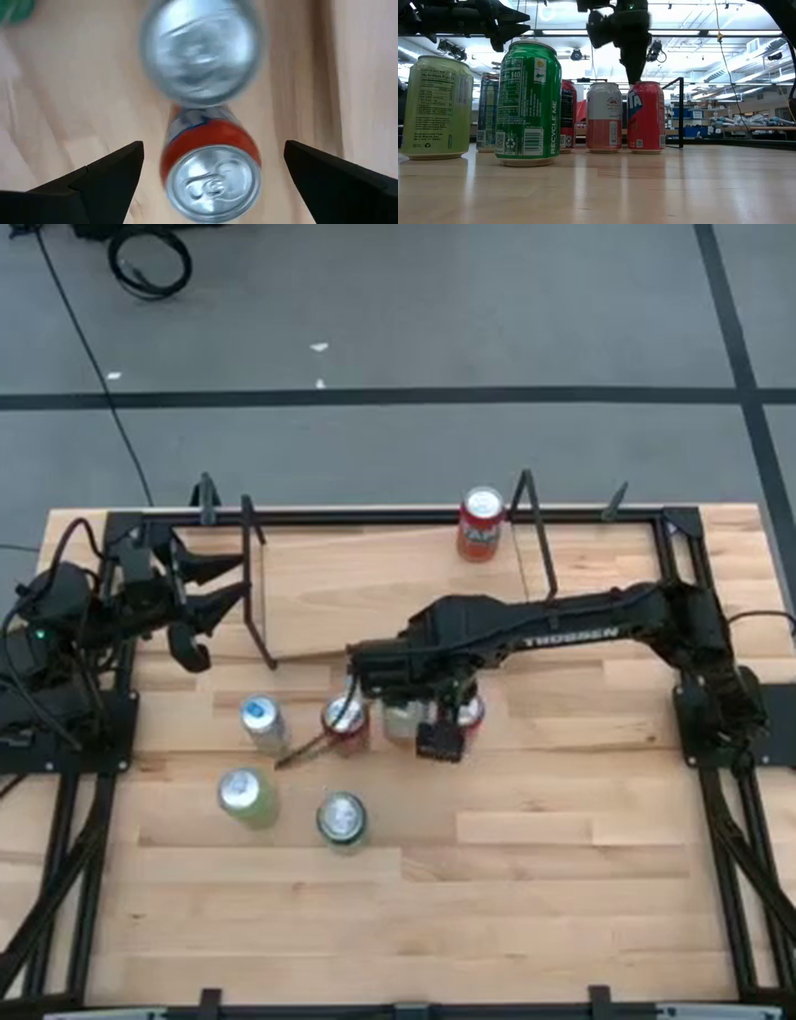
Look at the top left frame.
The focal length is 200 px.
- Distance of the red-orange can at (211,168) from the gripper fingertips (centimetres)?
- 1.5cm
